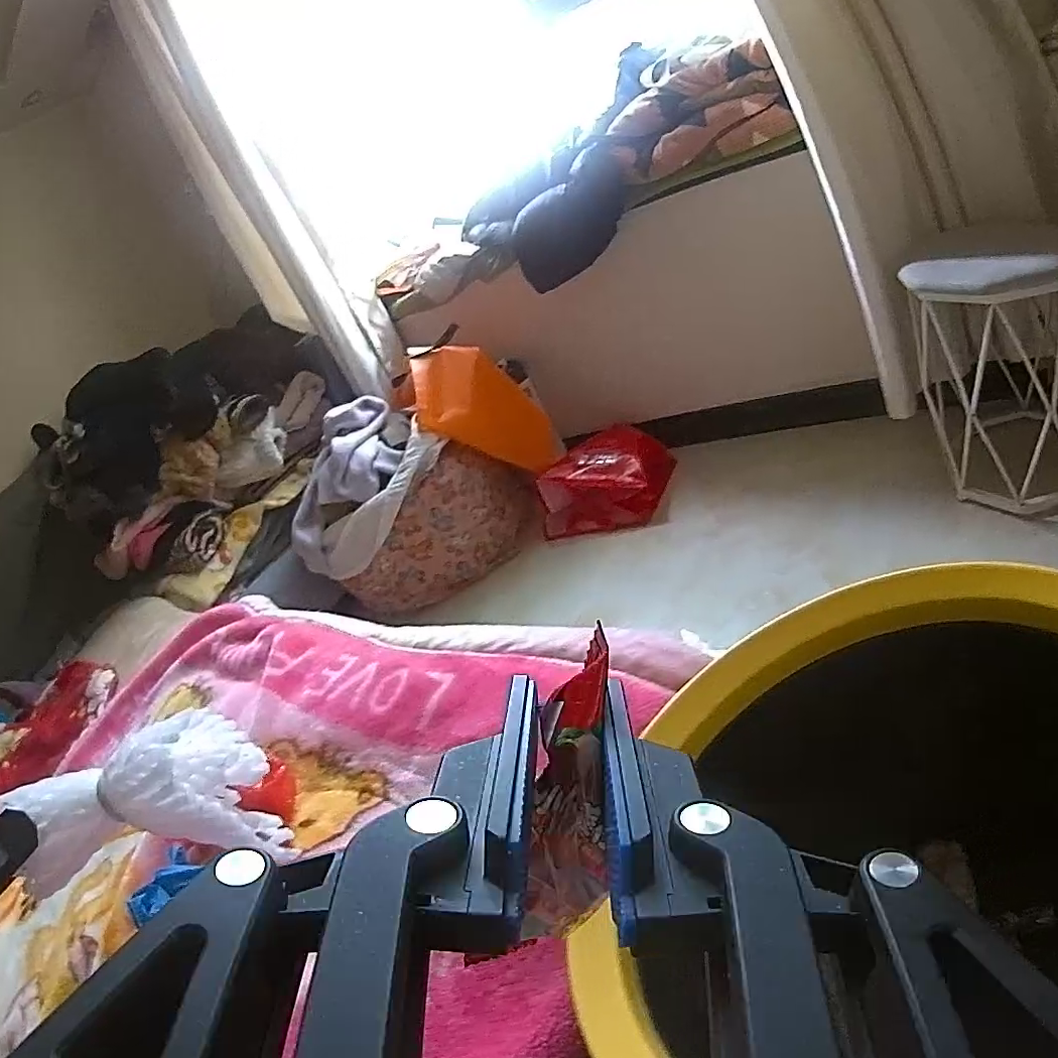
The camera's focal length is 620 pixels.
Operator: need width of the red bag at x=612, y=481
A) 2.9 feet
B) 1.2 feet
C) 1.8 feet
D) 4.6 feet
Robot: B
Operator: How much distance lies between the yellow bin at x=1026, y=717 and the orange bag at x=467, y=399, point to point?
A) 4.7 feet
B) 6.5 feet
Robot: A
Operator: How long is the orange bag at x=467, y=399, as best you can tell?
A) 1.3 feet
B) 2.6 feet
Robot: A
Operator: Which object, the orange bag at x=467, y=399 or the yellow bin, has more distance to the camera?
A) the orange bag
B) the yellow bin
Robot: A
